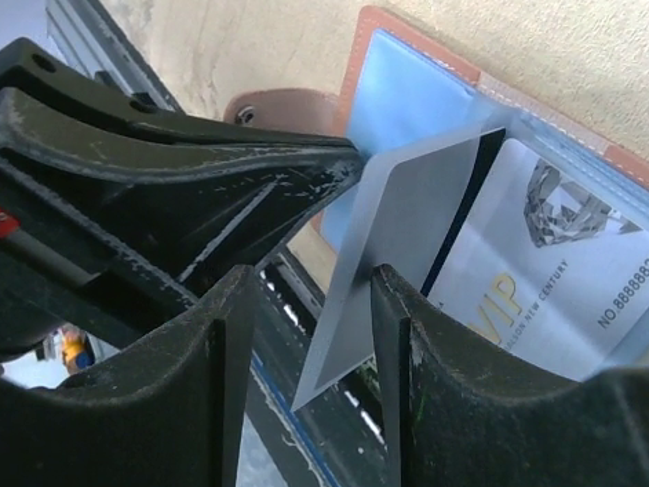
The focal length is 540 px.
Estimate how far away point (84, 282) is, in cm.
16.1
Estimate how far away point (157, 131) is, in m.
0.175
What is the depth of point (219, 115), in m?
0.320
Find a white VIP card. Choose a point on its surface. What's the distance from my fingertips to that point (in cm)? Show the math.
Where the fingertips would meet: pixel (312, 274), depth ≈ 15.0 cm
White VIP card: pixel (547, 272), depth ≈ 14.7 cm
Ahead = object depth − fingertip depth = 14.7 − 15.0 = -0.3 cm
Right of the fingertips ≈ 6.4 cm
Down from the fingertips ≈ -0.1 cm
Total distance = √(ahead² + right² + down²) = √((-0.3)² + 6.4² + (-0.1)²) = 6.4 cm
